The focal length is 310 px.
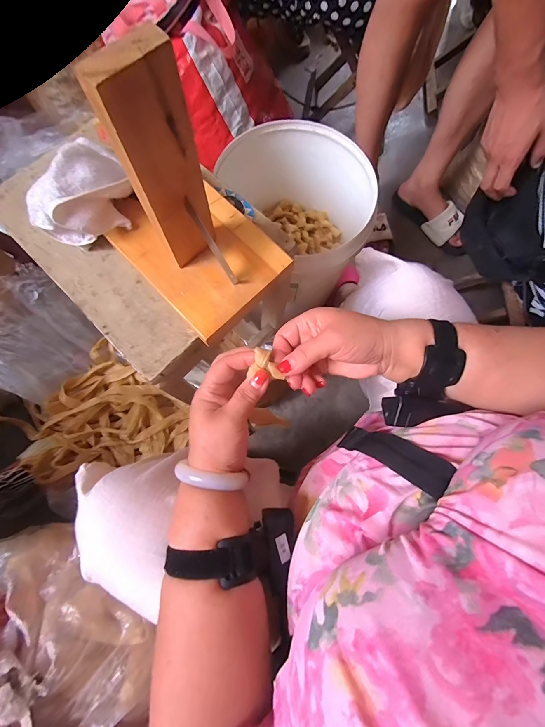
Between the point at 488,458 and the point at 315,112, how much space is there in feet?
3.692

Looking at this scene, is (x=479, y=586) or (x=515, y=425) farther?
(x=515, y=425)

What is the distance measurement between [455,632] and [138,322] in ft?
1.222

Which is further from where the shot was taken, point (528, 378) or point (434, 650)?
point (528, 378)

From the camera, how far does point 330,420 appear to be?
0.791 m

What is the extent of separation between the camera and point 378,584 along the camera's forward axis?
0.179 m

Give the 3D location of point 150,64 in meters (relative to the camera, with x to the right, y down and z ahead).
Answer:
(-0.074, -0.180, 0.188)

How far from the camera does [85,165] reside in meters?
0.328

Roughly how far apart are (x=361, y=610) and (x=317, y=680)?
42 mm

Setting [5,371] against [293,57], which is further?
[293,57]

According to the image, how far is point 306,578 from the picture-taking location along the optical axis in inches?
10.31

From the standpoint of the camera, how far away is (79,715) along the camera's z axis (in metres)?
0.343

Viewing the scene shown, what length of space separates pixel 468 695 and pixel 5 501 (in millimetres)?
743

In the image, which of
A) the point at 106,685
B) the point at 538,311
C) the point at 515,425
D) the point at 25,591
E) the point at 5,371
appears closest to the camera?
the point at 515,425

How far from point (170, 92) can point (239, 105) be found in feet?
2.131

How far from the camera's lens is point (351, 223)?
2.305 feet

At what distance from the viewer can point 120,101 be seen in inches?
7.45

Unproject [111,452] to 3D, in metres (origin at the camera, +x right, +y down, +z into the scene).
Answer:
(-0.349, 0.194, 0.676)

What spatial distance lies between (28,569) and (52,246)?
0.428 m

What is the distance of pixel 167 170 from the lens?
0.253m

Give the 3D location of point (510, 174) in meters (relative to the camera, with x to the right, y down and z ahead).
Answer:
(0.363, -0.288, 0.475)

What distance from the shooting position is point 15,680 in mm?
345

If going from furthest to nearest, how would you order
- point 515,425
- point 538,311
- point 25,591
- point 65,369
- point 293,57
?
point 293,57 → point 65,369 → point 538,311 → point 25,591 → point 515,425
